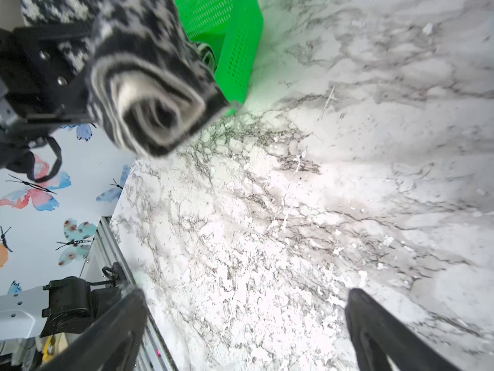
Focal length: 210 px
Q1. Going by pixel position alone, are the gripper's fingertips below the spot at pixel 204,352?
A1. no

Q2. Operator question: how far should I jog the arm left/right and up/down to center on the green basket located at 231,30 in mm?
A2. 16 to the left, 141 up

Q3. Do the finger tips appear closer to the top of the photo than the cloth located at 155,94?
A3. no

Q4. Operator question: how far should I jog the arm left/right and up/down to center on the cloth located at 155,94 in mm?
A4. 59 to the left, 76 up

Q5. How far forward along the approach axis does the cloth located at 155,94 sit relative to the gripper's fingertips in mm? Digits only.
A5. 87

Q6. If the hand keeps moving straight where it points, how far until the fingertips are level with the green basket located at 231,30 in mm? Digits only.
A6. 306

